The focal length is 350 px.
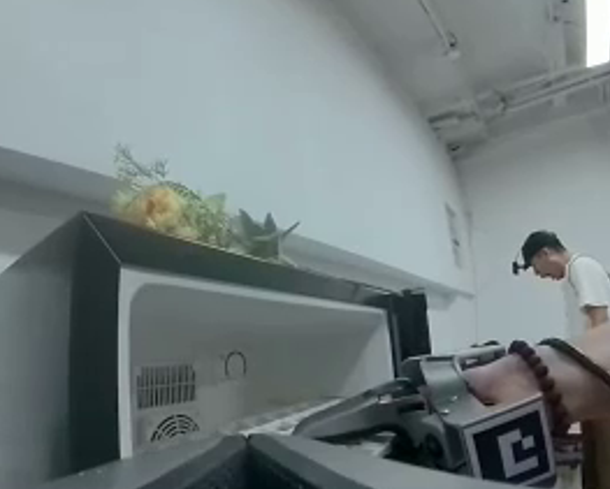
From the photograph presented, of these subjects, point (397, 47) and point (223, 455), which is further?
point (397, 47)

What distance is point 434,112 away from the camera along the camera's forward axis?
2983mm

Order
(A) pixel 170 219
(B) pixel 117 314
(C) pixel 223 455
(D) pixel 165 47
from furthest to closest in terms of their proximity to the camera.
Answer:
(D) pixel 165 47 → (A) pixel 170 219 → (B) pixel 117 314 → (C) pixel 223 455

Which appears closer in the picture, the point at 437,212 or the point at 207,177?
the point at 207,177

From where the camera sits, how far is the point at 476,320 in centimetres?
310.8

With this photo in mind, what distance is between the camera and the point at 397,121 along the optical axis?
2.277 m

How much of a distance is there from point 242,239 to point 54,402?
0.227 metres

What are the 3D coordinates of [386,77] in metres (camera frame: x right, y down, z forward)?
(0.583, -1.160, 2.335)

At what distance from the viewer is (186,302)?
0.616 ft

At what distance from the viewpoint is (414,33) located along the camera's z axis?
2.165 m

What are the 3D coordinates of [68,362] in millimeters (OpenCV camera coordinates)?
(-88, 44, 108)

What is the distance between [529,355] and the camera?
22.0 cm

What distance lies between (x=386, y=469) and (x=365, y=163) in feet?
5.513

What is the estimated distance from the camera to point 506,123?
10.594 ft

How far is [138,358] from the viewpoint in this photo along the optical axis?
340 millimetres

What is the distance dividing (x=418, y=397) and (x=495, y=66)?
3145 millimetres

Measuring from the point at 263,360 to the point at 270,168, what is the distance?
69.3 cm

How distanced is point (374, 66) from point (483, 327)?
7.913 feet

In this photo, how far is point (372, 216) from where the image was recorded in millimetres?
1607

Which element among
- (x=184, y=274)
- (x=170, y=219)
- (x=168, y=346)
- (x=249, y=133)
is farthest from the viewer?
(x=249, y=133)

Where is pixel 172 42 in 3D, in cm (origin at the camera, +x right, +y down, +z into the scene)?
(-34.3, -55.7, 83.8)

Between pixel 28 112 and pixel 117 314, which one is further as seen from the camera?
pixel 28 112

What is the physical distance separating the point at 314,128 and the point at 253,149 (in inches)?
16.17
